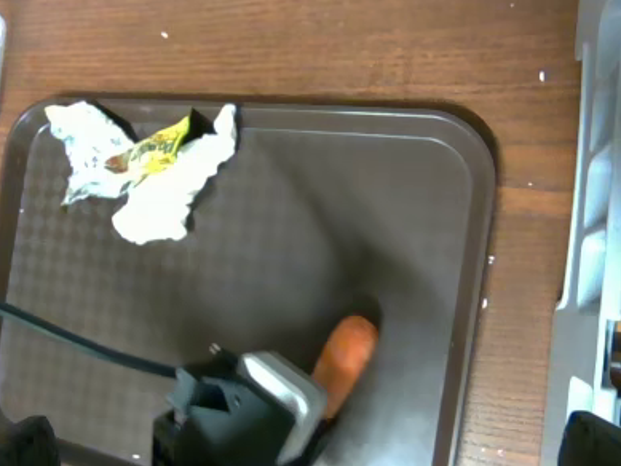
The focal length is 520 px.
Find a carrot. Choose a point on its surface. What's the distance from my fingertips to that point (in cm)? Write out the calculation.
Where the fingertips would meet: pixel (295, 459), depth ≈ 9.5 cm
Carrot: pixel (345, 356), depth ≈ 32.9 cm
Ahead = object depth - fingertip depth = 32.9 - 9.5 = 23.4 cm
Right of the fingertips ≈ 3.1 cm
Down from the fingertips ≈ 2.1 cm
Total distance = √(ahead² + right² + down²) = √(23.4² + 3.1² + 2.1²) = 23.7 cm
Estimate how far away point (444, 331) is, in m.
0.337
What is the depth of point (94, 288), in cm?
43.3
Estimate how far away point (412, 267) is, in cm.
34.7
